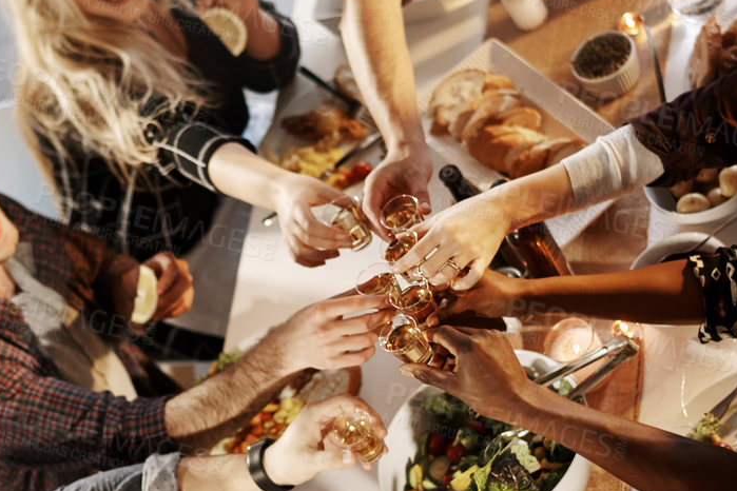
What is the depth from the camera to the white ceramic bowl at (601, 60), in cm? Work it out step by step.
Opposite edges: (571, 65), (639, 65)
True span across the view ≈ 14.5 cm
Span in the image = 639 - 571 = 68 px
Focal length ≈ 1210 px
Distance = focal length × true span / span in the image = 1210 × 14.5 / 68 = 258.0 cm
